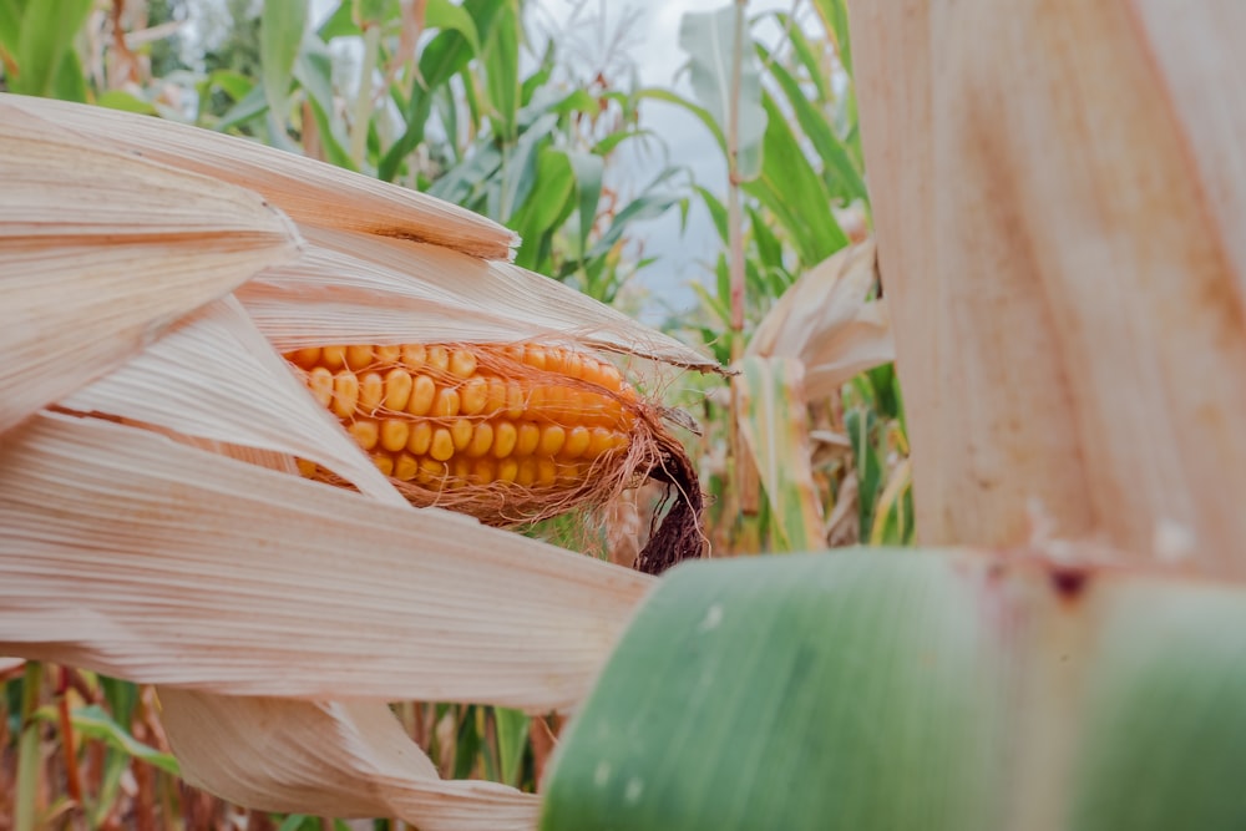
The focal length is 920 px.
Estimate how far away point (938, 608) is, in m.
0.14
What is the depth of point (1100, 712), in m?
0.13
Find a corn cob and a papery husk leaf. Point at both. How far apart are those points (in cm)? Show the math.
Corn cob: at (495, 426), depth ≈ 28.5 cm
Papery husk leaf: at (436, 300), depth ≈ 27.0 cm
Difference in the image plane ≈ 4.0 cm
Depth difference = 28.5 − 27.0 = 1.5 cm
Straight-line distance = √(difference in the image plane² + depth difference²) = √(4.0² + 1.5²) = 4.3 cm
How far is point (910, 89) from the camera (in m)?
0.17
